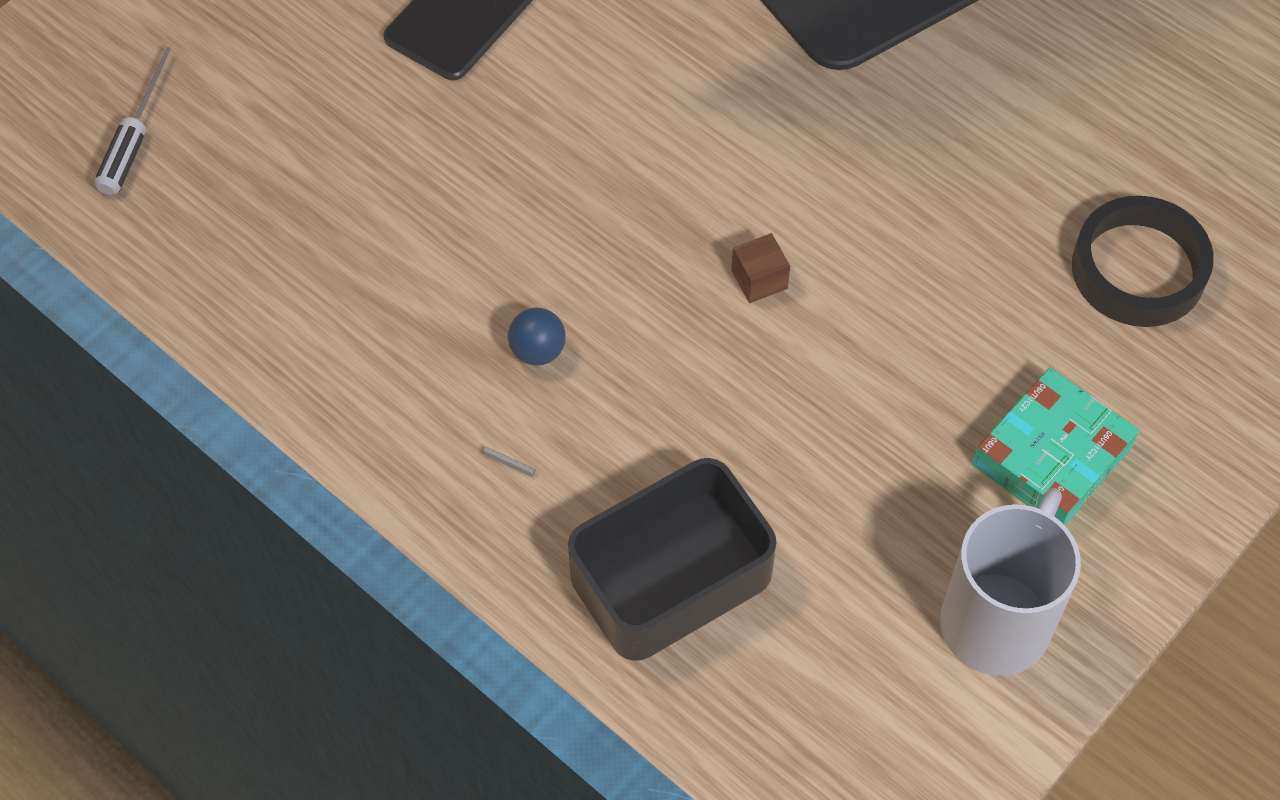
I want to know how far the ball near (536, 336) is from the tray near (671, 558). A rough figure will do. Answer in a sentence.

The distance of the ball near (536, 336) from the tray near (671, 558) is about 0.2 m.

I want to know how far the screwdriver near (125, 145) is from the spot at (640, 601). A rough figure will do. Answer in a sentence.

The distance of the screwdriver near (125, 145) from the spot at (640, 601) is about 0.5 m.

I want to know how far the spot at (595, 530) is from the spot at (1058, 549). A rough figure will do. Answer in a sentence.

The distance of the spot at (595, 530) from the spot at (1058, 549) is about 0.3 m.

